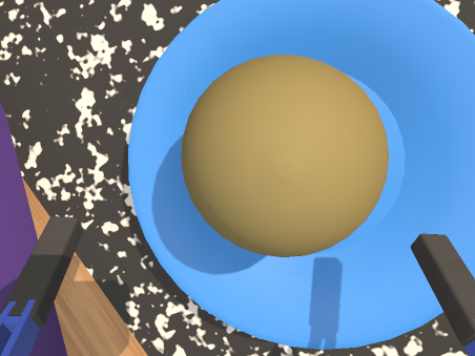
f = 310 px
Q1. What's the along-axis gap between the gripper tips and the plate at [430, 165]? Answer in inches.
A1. 1.5

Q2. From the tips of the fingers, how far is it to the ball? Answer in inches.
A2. 1.4

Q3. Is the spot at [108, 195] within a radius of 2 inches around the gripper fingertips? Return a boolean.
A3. false

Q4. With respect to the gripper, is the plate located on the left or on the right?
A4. right

